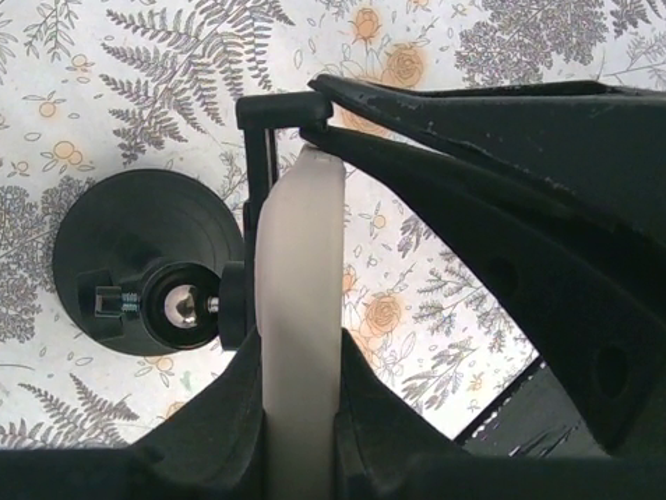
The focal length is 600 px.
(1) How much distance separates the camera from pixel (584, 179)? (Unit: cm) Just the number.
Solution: 10.4
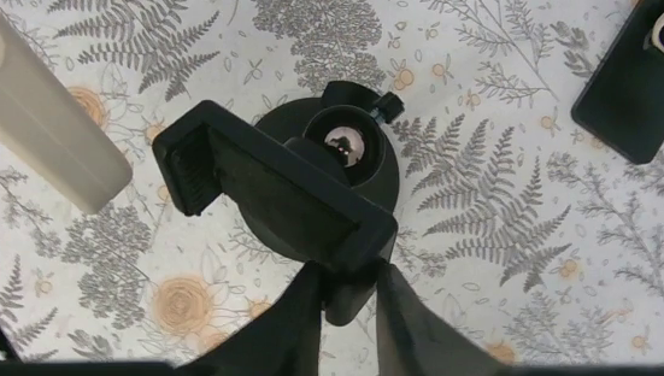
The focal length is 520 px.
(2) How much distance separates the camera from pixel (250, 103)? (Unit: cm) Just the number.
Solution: 36.7
